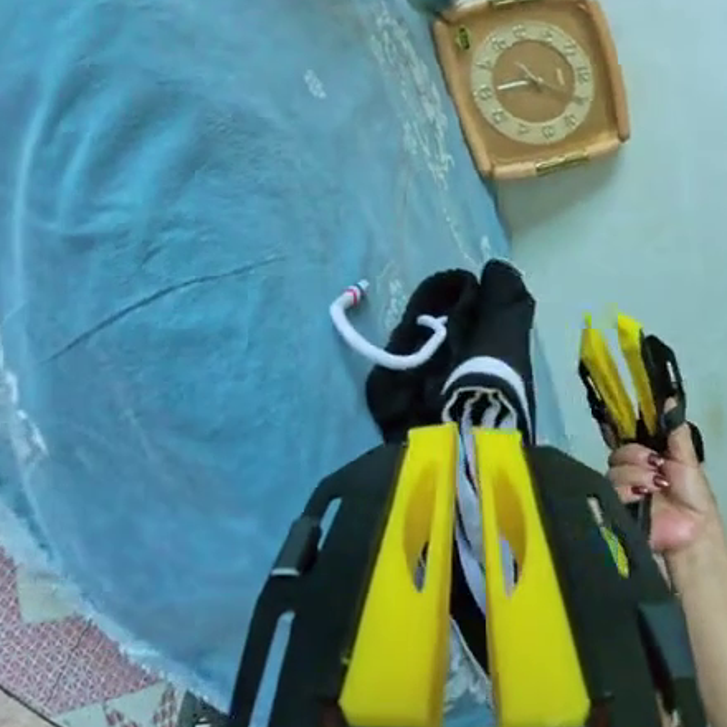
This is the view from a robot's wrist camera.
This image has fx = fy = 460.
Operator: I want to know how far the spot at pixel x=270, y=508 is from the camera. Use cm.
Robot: around 24.4 cm
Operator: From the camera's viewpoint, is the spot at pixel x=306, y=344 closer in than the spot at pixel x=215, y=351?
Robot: no
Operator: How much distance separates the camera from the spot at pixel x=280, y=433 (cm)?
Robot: around 24.7 cm
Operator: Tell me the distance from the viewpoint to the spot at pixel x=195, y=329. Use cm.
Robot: around 22.7 cm
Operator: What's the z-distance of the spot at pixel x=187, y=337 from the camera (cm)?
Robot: around 22.4 cm
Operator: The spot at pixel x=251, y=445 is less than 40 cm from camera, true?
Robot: yes
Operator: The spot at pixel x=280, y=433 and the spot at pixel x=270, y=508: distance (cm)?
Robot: around 4.1 cm
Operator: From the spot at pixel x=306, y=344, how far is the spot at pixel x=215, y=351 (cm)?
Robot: around 5.8 cm
